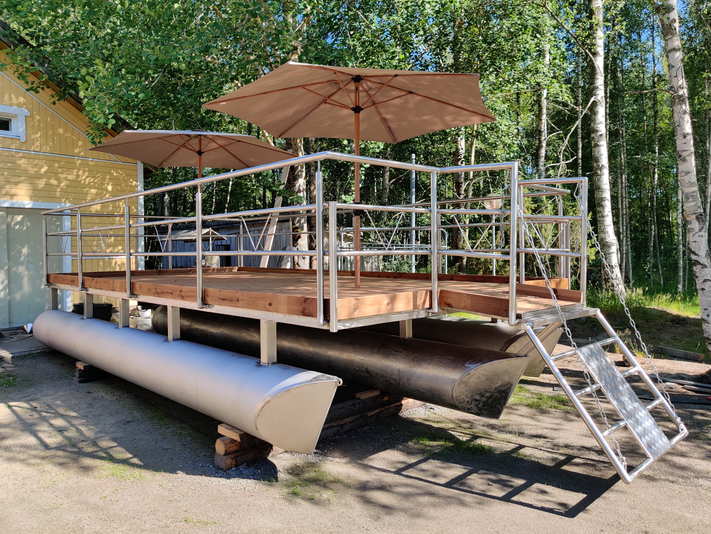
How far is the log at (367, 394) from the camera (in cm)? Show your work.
Edges: (355, 397), (380, 391)
True size ≈ 23.4 cm
Size in pixels = √((380 − 355)² + (397 − 391)²) = 26 px
Focal length ≈ 550 px
Distance = focal length × true size / size in pixels = 550 × 23.4 / 26 = 495.0 cm
